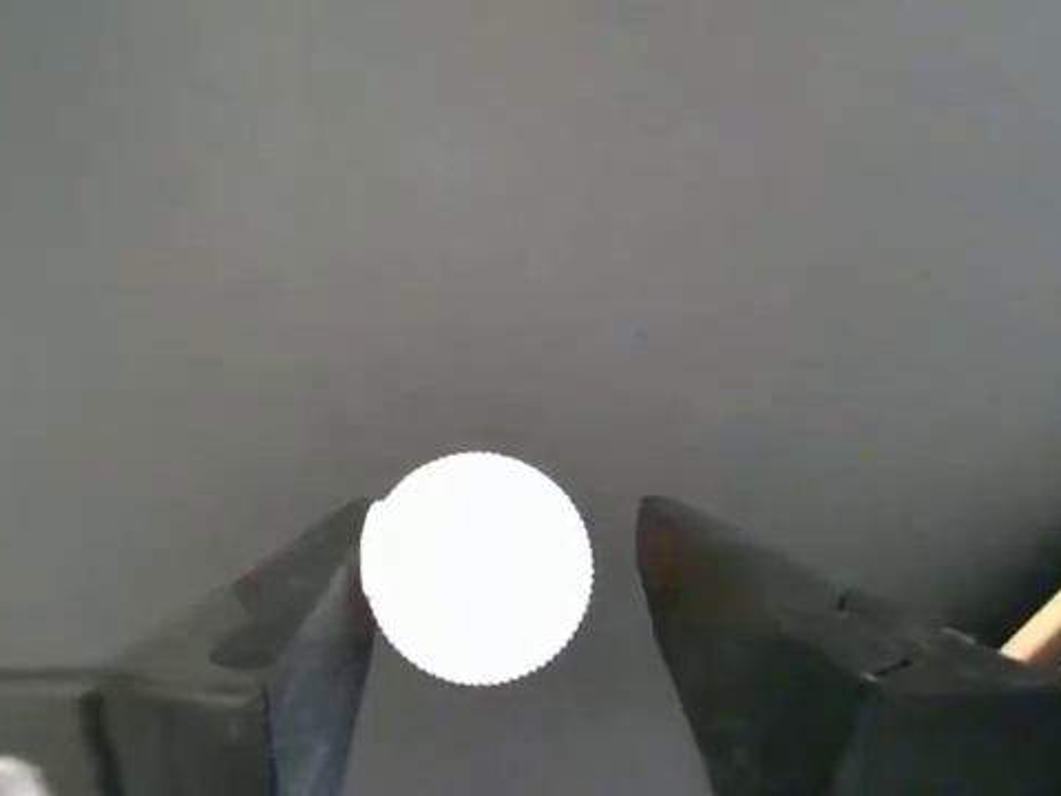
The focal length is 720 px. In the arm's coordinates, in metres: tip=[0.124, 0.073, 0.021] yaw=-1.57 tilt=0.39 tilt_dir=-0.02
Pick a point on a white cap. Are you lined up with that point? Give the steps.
White cap: pixel (390, 580)
Where the gripper would land: (507, 523)
Offset right in the image ≈ -0.016 m
Offset up in the image ≈ -0.004 m
Image right, in the arm's axes = (cos(yaw), sin(yaw)) = (cos(-1.57), sin(-1.57)) = (0.001, -1.000)
Image up, in the arm's axes = (-sin(yaw), cos(yaw)) = (1.000, 0.001)
Move = offset right * image right + offset up * image up = -0.016 * (0.001, -1.000) + (-0.004) * (1.000, 0.001) = (-0.004, 0.016) m
Goal = tip + move = (0.124, 0.073) + (-0.004, 0.016) = (0.120, 0.089) m
Length of the move = sqrt((-0.004)^2 + 0.016^2) = 0.016 m
Lined up (within 0.02 m)? 0.016 < 0.02, so yes
